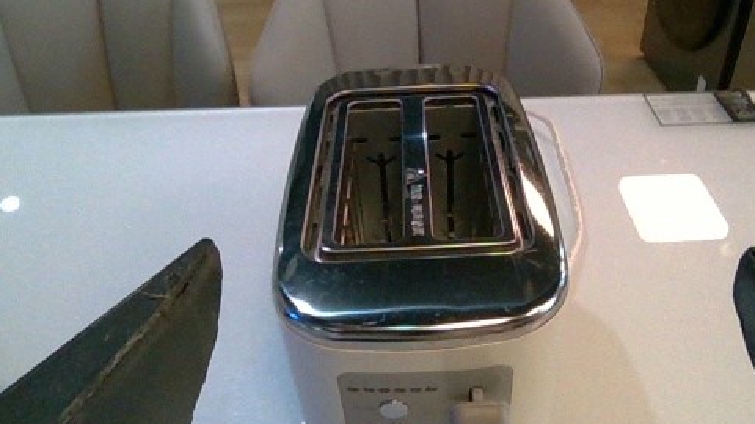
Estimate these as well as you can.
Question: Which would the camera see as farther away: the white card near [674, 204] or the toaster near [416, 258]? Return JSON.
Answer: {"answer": "white card"}

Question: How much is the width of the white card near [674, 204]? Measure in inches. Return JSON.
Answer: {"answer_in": 4}

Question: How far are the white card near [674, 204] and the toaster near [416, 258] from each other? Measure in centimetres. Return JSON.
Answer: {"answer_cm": 41}

